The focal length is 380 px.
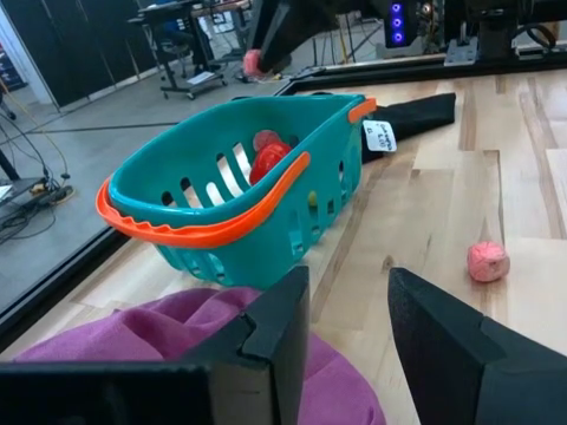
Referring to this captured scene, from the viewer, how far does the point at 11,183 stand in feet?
10.425

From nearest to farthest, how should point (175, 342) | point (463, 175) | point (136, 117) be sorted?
point (175, 342)
point (463, 175)
point (136, 117)

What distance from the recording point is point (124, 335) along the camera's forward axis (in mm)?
192

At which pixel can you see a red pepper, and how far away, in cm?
[271, 154], 40.2 cm

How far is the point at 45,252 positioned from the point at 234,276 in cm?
257.1

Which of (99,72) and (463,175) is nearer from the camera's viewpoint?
(463,175)

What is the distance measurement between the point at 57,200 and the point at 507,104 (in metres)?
3.247

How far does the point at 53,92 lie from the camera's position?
4.900m

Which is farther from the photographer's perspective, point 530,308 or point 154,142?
point 154,142

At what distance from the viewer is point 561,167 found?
35.1 centimetres

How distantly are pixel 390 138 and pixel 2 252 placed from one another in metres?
2.868

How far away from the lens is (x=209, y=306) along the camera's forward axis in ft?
0.838

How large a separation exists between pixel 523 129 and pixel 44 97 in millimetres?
5718

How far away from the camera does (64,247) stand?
2.419 metres

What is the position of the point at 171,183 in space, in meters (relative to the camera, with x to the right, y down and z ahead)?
(-0.101, -0.026, 0.359)

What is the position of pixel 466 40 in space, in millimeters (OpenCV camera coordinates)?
(365, -344, 735)

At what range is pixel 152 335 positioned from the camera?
201 mm

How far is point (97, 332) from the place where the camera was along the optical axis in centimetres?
19.5
